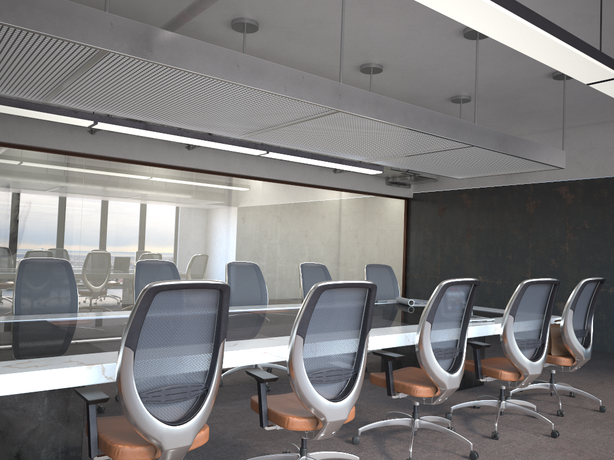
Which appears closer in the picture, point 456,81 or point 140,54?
point 140,54

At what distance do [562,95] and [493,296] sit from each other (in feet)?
12.4

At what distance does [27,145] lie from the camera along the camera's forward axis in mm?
6339

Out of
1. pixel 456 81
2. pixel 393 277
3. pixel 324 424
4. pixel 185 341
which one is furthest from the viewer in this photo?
pixel 393 277

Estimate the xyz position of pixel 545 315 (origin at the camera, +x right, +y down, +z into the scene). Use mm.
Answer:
(1830, 661, 4083)

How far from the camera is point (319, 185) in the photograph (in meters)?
9.25

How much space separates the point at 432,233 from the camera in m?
10.2

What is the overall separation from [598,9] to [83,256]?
6.19 metres

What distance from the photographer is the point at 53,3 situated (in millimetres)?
2573

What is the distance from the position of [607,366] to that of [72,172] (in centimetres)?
714

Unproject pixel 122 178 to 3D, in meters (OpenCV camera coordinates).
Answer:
(-2.49, -0.70, 7.15)

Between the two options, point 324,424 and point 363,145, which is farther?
point 363,145

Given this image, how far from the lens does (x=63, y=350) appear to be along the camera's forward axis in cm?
272

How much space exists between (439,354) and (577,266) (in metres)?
5.68

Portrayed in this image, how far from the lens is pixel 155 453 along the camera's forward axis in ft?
7.47

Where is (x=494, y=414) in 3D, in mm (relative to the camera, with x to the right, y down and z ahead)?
(1551, 1531, 4400)

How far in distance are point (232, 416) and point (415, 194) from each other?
24.2 ft

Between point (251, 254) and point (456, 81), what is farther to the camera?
point (251, 254)

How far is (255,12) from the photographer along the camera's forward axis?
4.60 metres

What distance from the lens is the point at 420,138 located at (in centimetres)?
464

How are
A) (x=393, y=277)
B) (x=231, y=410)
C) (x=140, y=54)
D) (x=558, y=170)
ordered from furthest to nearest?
(x=558, y=170), (x=393, y=277), (x=231, y=410), (x=140, y=54)

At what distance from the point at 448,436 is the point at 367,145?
2621mm

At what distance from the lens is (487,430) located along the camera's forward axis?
13.1 ft
